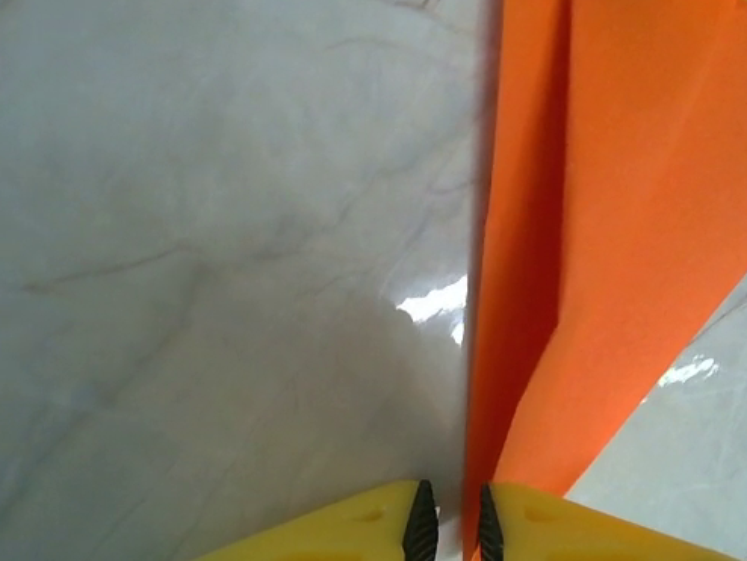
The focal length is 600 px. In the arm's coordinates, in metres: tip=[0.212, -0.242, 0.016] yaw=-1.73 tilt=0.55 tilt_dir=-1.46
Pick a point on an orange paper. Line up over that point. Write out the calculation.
Orange paper: pixel (675, 115)
Going straight down, the gripper lands at: (442, 502)
Offset right in the image ≈ 0.040 m
Offset up in the image ≈ 0.058 m
Image right, in the arm's axes = (cos(yaw), sin(yaw)) = (cos(-1.73), sin(-1.73)) = (-0.159, -0.987)
Image up, in the arm's axes = (-sin(yaw), cos(yaw)) = (0.987, -0.159)
Move = offset right × image right + offset up × image up = 0.040 × (-0.159, -0.987) + 0.058 × (0.987, -0.159) = (0.051, -0.049) m
New position = tip + move = (0.212, -0.242) + (0.051, -0.049) = (0.263, -0.291) m
Distance to move = √(0.051² + (-0.049)²) = 0.071 m
Lined up before the move (within 0.02 m)? 0.071 ≥ 0.02, so no
